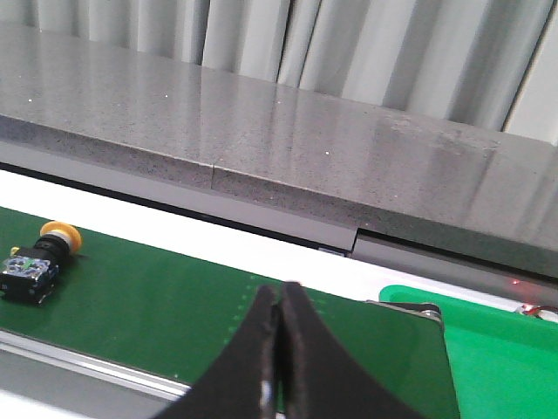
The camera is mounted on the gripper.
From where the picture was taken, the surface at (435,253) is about 0.609 m away.
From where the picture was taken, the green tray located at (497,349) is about 0.503 m away.
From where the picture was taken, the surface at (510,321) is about 0.514 m away.
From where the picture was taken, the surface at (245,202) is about 0.627 m away.
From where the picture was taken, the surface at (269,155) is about 0.675 m away.
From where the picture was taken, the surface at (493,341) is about 0.513 m away.
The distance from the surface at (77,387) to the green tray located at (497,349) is 0.445 m.
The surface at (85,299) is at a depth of 0.374 m.
